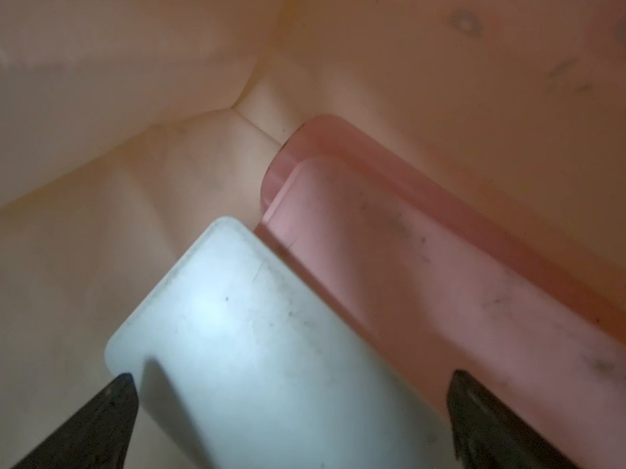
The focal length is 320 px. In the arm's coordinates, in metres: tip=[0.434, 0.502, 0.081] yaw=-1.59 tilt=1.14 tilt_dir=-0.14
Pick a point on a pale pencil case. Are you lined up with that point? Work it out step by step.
Pale pencil case: at (271, 353)
Where the gripper would land if lowered straight down: (280, 403)
Offset right in the picture ≈ -0.004 m
Offset up in the picture ≈ 0.013 m
Picture right, in the arm's axes = (cos(yaw), sin(yaw)) = (cos(-1.59), sin(-1.59)) = (-0.019, -1.000)
Picture up, in the arm's axes = (-sin(yaw), cos(yaw)) = (1.000, -0.019)
Move = offset right · picture right + offset up · picture up = -0.004 · (-0.019, -1.000) + 0.013 · (1.000, -0.019) = (0.013, 0.004) m
New position = tip + move = (0.434, 0.502) + (0.013, 0.004) = (0.447, 0.506) m
Distance to move = √(0.013² + 0.004²) = 0.014 m
Lined up (within 0.02 m)? 0.014 < 0.02, so yes
